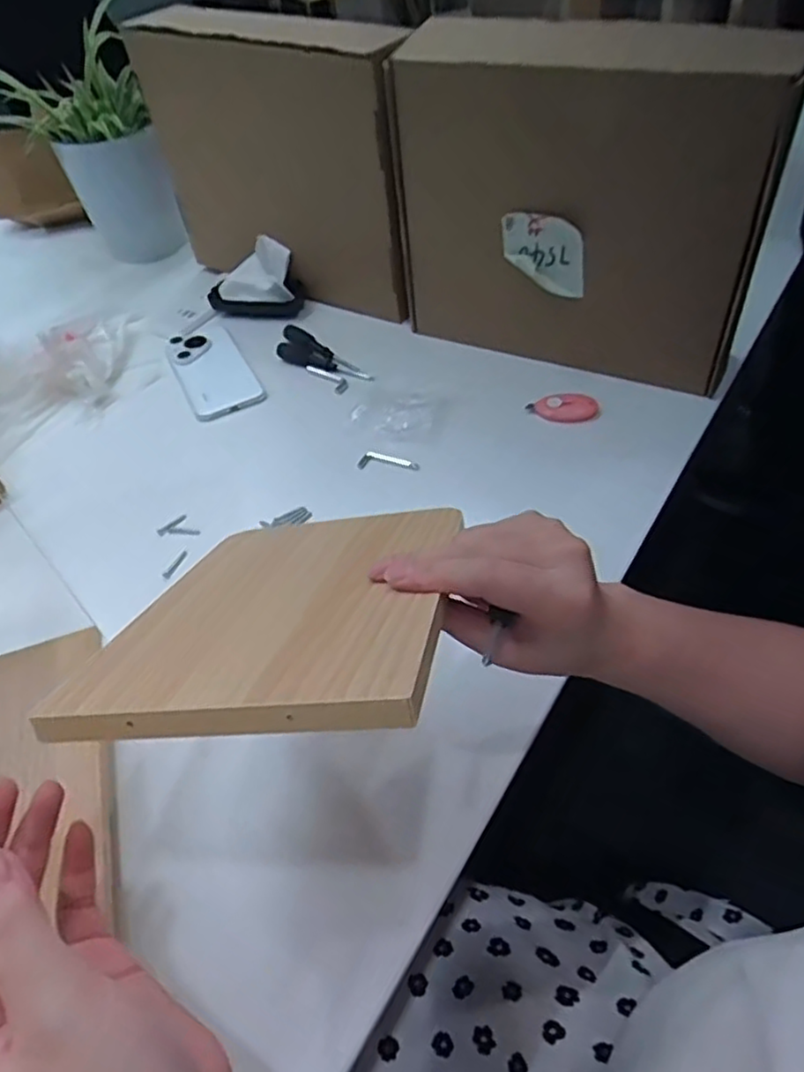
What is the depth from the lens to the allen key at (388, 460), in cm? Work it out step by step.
Edge pixels: (357, 463), (419, 465)
True size across the view ≈ 5.9 cm
Size in the image = √((419 - 357)² + (465 - 463)²) = 62 px
Focal length ≈ 690 px
Distance = focal length · true size / size in the image = 690 · 5.9 / 62 = 65.7 cm
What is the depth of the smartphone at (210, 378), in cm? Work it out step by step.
Edge pixels: (194, 331), (234, 412)
True size across the view ≈ 10.1 cm
Size in the image = √((234 - 194)² + (412 - 331)²) = 90 px
Distance = focal length · true size / size in the image = 690 · 10.1 / 90 = 77.4 cm
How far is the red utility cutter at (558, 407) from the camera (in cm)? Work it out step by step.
Edge pixels: (525, 408), (600, 408)
True size across the view ≈ 7.6 cm
Size in the image = 600 - 525 = 75 px
Distance = focal length · true size / size in the image = 690 · 7.6 / 75 = 69.9 cm
